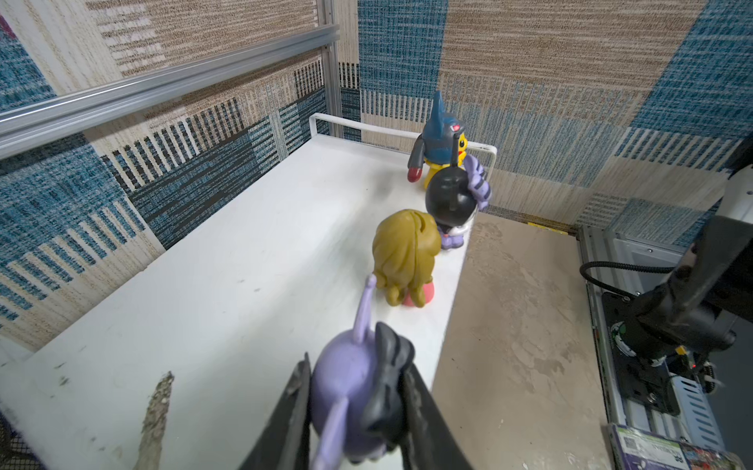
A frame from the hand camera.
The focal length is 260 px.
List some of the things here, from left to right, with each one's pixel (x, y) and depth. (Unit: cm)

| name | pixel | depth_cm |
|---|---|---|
| olive yellow haired figurine | [406, 244] | 12.9 |
| blue and yellow figurine | [434, 146] | 20.4 |
| black and purple figurine | [454, 195] | 15.4 |

